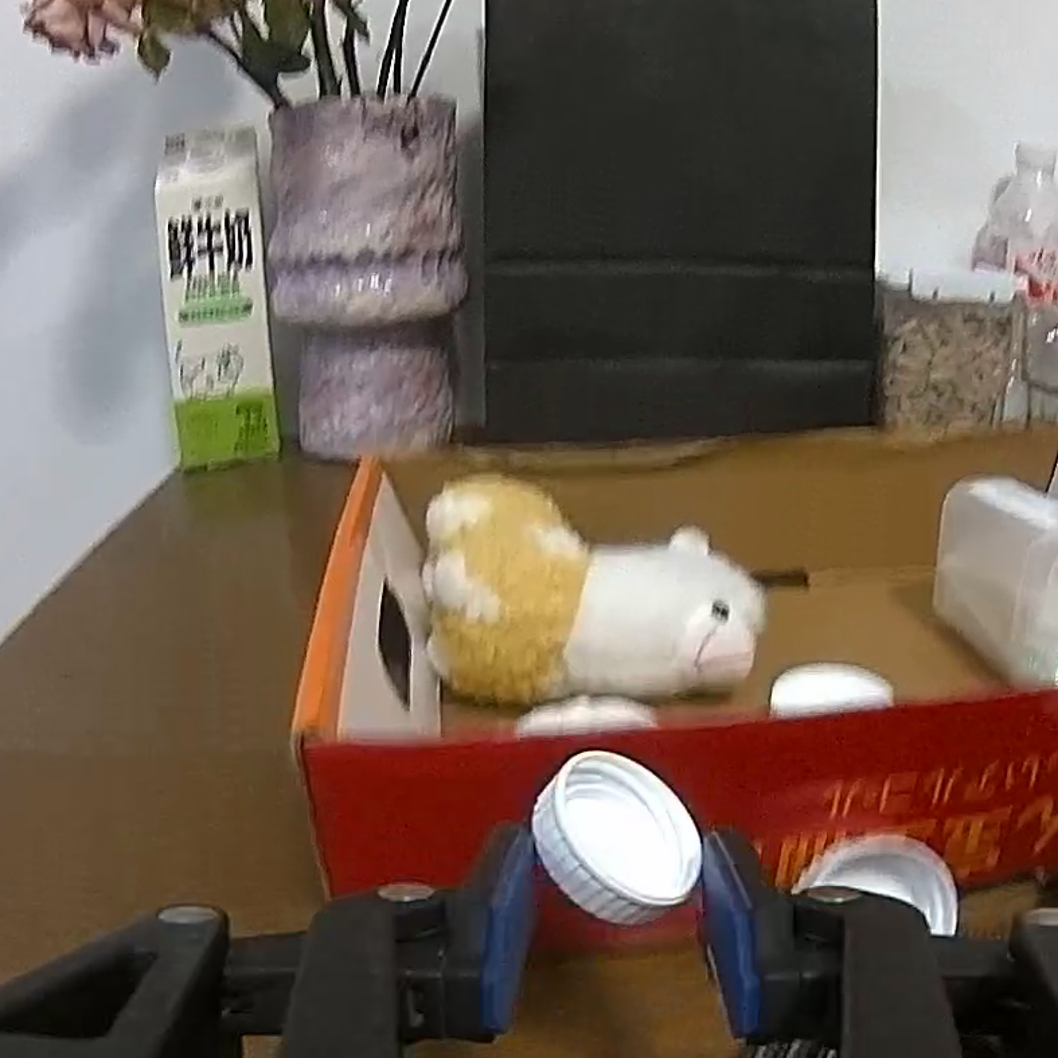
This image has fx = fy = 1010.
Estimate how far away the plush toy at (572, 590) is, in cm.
36.7
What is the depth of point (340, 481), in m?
0.63
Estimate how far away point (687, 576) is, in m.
0.36
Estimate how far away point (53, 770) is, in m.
0.32
